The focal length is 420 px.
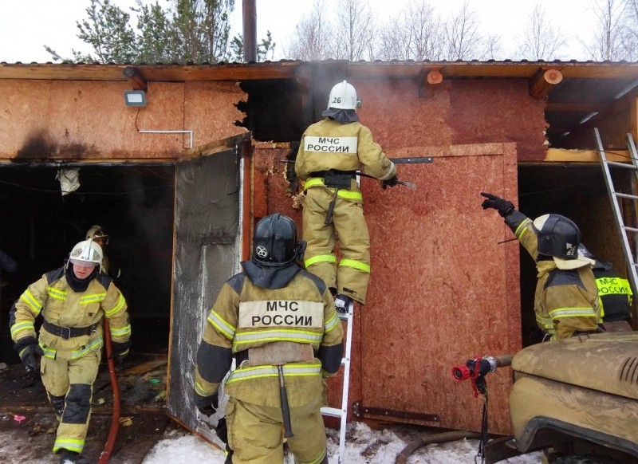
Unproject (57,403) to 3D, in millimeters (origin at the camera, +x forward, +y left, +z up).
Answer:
(4070, 2516, -1648)

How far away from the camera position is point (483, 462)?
2953 millimetres

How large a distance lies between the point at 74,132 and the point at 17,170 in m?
2.31

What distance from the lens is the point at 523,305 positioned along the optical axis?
813cm

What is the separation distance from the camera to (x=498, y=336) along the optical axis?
4246 mm

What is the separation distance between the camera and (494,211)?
4355 mm

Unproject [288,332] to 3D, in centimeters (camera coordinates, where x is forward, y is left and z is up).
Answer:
(245, 18, -58)

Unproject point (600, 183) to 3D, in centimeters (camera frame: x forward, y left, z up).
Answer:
(591, -393, 67)

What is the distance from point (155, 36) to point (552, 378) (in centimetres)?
1305

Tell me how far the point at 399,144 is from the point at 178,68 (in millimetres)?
2579

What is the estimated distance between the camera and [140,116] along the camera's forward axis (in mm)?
5027

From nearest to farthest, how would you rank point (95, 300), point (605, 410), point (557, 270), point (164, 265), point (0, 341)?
point (605, 410) < point (557, 270) < point (95, 300) < point (0, 341) < point (164, 265)

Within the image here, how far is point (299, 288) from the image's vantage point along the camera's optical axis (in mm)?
2525

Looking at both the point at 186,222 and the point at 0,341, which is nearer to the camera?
the point at 186,222

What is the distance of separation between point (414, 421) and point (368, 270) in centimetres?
188

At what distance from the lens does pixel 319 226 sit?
360 centimetres

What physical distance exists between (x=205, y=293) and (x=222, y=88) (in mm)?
2444

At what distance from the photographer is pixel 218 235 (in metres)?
4.21

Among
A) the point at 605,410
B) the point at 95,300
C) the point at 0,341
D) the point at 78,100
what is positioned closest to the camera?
the point at 605,410

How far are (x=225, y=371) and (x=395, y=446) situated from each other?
2.38m

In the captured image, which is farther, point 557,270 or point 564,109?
point 564,109

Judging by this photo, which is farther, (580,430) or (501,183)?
(501,183)

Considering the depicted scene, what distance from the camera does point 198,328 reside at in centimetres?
434
